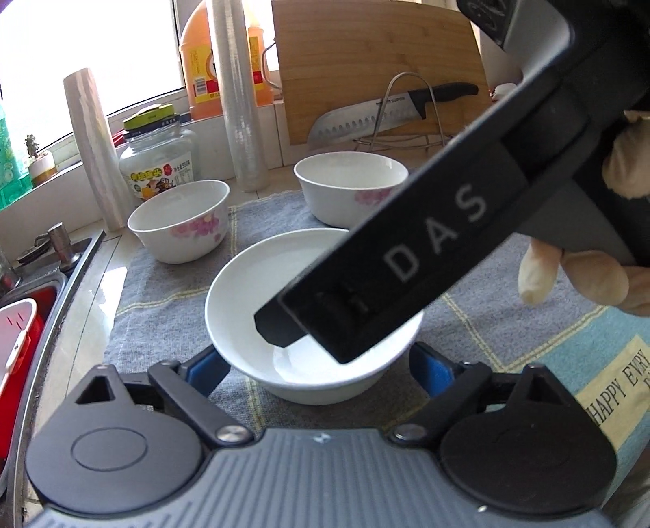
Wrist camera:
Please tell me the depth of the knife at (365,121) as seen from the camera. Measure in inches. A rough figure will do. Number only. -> 15
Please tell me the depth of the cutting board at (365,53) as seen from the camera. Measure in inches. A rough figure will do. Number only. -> 14
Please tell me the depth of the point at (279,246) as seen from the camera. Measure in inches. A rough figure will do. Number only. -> 7
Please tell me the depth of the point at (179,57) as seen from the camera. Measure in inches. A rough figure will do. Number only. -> 17
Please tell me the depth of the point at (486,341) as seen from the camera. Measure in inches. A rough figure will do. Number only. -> 7
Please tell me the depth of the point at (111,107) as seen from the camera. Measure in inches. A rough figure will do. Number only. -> 17
